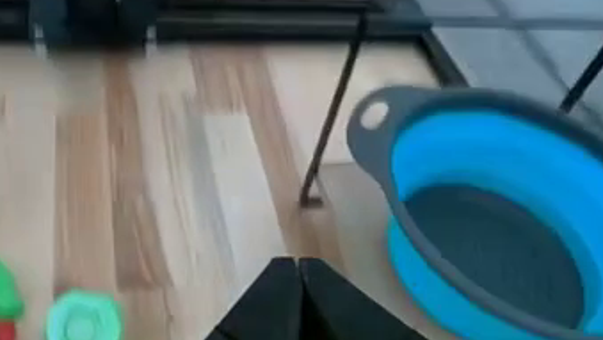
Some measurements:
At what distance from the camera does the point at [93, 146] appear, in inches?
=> Its depth is about 19.1in.
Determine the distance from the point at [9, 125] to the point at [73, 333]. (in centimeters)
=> ~22.2cm
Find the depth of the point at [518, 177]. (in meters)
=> Somewhere near 0.453m.
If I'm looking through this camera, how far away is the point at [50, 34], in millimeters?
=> About 541mm.
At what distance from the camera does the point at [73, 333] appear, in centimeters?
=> 34.9cm.
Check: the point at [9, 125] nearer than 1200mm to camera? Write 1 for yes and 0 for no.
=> 1
